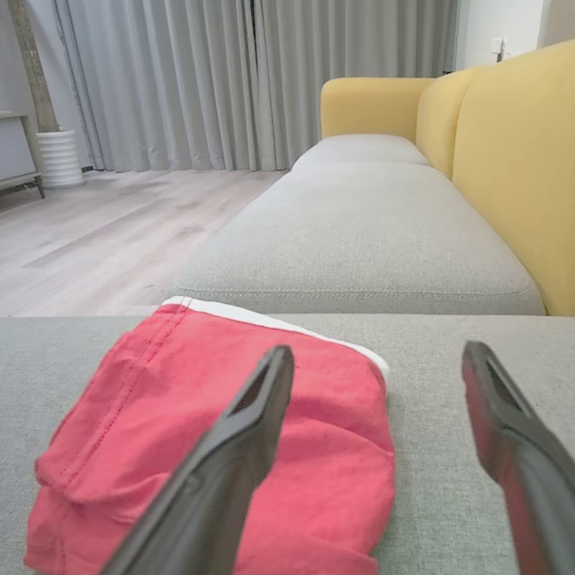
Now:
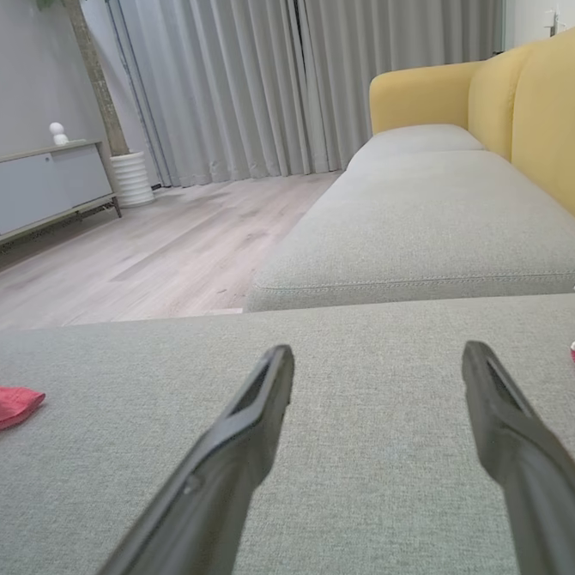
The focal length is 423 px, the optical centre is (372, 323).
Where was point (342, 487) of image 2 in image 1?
hidden
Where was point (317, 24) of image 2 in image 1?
[273, 20]
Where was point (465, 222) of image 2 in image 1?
[397, 236]
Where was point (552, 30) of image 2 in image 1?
[499, 56]
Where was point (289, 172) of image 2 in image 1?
[234, 167]
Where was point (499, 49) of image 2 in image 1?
[449, 68]
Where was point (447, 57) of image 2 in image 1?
[400, 71]
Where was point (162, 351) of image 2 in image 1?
[47, 355]
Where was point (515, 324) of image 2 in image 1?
[427, 345]
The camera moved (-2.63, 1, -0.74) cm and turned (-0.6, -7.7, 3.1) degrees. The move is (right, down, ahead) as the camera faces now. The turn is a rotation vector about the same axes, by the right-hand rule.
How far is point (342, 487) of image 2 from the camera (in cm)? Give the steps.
Match in image 1: hidden, so can't triangulate
Depth ≈ 22.0 cm
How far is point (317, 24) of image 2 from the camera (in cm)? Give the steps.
Match in image 1: (273, 20)
Lens distortion: small
Corrected for the turn = (273, 20) rotated by (0.6, 7.7, -3.1) degrees = (315, 25)
Disparity in x = 315 - 317 = -2 px, too small to triangulate
Depth ≈ 308.1 cm
